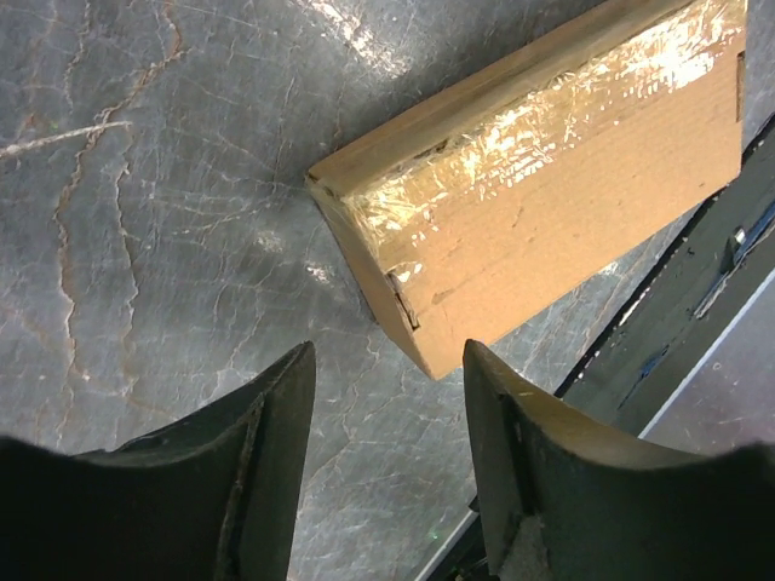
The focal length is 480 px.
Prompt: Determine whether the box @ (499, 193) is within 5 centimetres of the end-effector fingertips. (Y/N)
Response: N.

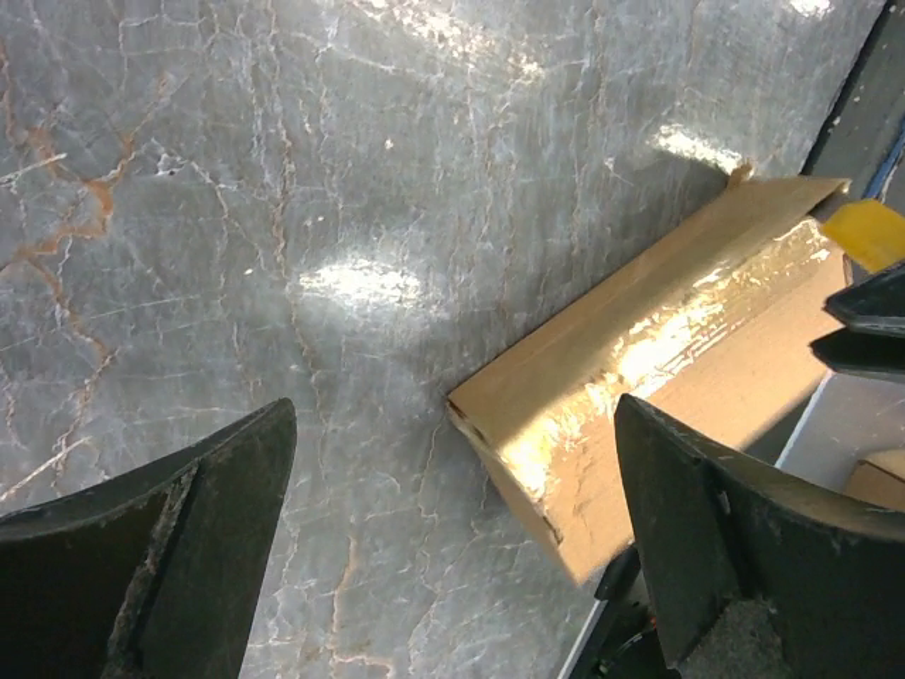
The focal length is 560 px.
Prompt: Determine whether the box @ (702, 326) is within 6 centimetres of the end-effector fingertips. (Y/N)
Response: N.

